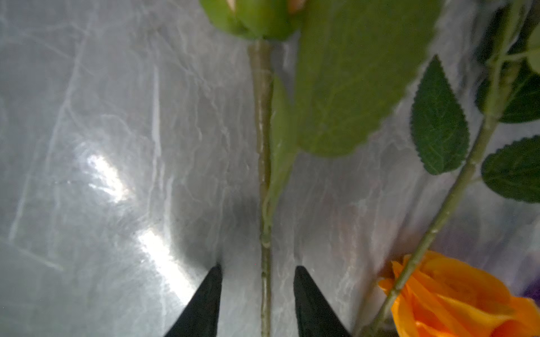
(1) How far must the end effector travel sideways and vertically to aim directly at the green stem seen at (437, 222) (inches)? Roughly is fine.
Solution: right: 4 inches / up: 1 inch
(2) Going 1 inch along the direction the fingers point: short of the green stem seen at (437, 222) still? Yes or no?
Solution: no
